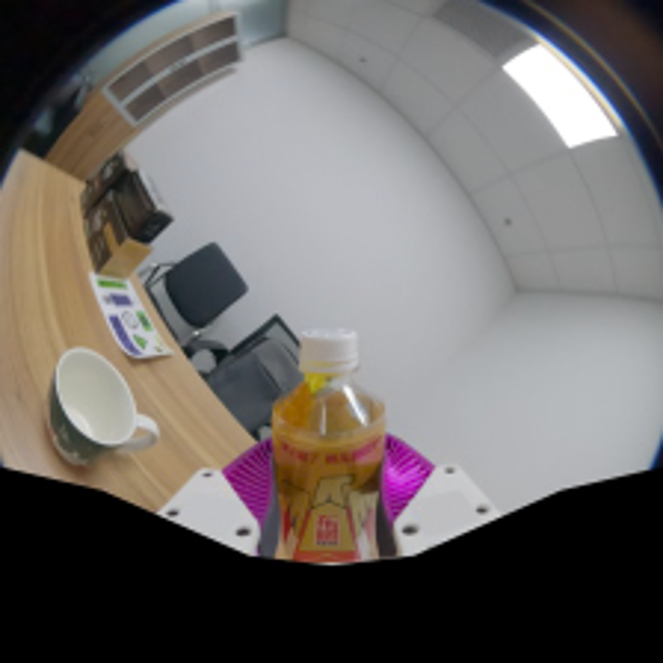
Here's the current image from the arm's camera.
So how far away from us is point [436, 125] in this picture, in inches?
about 53.7 in
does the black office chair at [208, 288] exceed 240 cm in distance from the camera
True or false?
false
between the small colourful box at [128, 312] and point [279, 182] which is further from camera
point [279, 182]
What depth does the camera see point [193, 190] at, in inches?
about 54.5 in
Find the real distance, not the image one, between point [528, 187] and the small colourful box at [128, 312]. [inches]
about 80.5 in
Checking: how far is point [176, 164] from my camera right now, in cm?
about 131.9 cm
